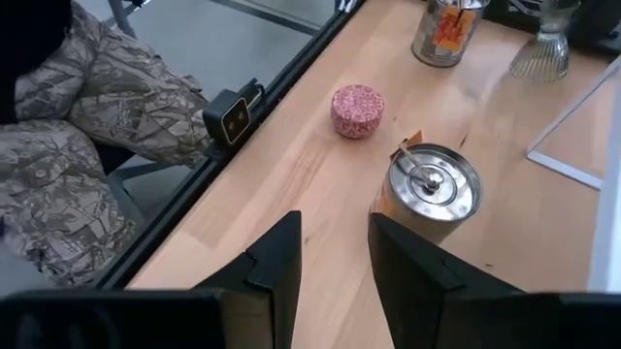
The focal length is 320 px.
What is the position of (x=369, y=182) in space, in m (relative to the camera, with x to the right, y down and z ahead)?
(0.067, 0.009, 0.356)

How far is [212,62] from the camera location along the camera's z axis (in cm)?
172.5

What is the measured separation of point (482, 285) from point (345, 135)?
1.073 ft

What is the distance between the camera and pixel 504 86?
1.462ft

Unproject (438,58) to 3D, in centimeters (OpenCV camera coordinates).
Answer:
(18.4, -16.7, 45.0)

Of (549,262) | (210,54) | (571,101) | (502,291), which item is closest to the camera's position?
(502,291)

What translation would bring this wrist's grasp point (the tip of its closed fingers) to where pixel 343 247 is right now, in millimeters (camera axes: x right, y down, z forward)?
(23, 55, 206)

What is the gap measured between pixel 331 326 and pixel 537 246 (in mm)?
227

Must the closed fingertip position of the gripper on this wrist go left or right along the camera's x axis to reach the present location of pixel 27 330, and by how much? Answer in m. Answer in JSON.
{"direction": "left", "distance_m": 0.041}

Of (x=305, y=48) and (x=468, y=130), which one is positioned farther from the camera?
(x=305, y=48)

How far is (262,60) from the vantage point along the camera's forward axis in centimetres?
174.1

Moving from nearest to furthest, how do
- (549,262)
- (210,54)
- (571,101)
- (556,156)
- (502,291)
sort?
(502,291) → (549,262) → (556,156) → (571,101) → (210,54)

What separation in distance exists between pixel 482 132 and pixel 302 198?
0.248 meters

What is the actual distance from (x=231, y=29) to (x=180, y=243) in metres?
1.867

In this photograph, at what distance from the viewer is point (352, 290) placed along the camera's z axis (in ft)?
0.964

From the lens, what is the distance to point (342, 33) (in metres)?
0.507

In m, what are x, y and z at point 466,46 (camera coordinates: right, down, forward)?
(0.223, -0.184, 0.447)

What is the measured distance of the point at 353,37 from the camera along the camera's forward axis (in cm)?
50.3

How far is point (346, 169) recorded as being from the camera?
36.6 cm

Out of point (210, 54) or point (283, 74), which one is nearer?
point (283, 74)

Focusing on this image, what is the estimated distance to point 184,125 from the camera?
697 millimetres

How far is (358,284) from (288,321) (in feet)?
0.764

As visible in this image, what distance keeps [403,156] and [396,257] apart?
20.1 centimetres

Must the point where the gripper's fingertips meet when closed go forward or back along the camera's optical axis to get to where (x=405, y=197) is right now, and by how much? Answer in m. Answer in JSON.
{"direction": "forward", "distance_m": 0.139}

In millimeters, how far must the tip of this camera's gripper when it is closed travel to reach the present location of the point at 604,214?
171

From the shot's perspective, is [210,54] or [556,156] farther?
[210,54]

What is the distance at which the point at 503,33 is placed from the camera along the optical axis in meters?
0.514
